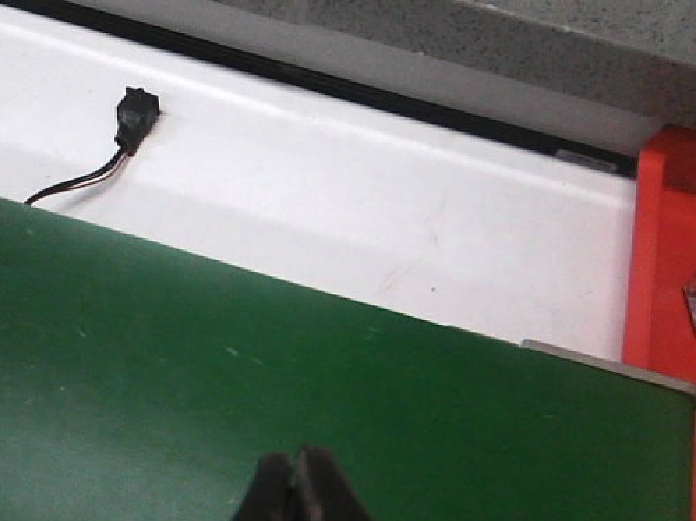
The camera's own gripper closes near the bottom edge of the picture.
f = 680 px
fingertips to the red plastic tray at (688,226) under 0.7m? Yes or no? yes
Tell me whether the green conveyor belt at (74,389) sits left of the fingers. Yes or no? yes
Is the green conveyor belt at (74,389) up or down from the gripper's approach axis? down
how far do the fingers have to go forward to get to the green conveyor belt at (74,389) ~6.1in
